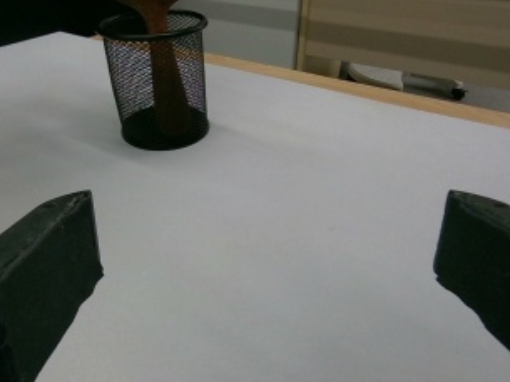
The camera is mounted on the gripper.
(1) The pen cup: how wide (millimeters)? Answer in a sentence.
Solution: The pen cup has a width of 77 mm.
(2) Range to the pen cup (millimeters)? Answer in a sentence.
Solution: The distance from the camera to the pen cup is 278 mm.
